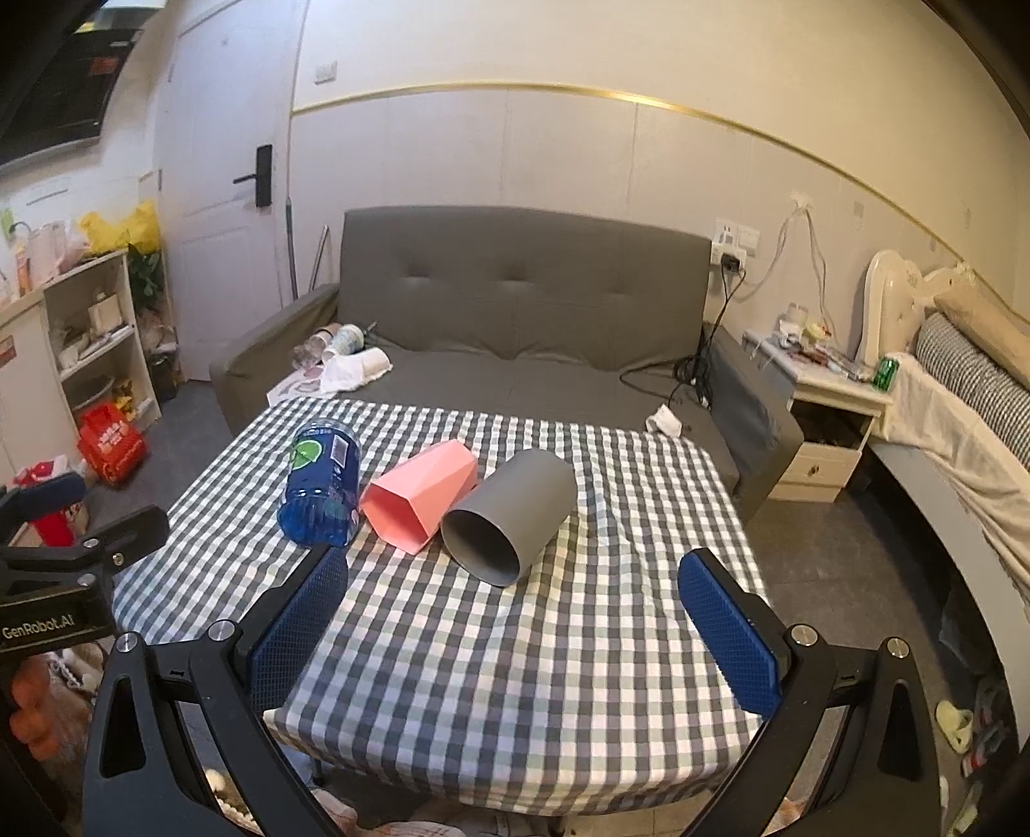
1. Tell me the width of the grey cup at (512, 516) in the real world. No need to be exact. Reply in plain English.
That'd be about 66 mm.
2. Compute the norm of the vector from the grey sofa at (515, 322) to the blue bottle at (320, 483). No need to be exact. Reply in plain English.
They're about 950 mm apart.
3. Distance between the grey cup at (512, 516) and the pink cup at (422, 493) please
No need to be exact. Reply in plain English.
73 mm
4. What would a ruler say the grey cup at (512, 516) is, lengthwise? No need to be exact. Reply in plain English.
around 116 mm
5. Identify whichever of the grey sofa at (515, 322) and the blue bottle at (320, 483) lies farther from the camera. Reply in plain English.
The grey sofa is deeper.
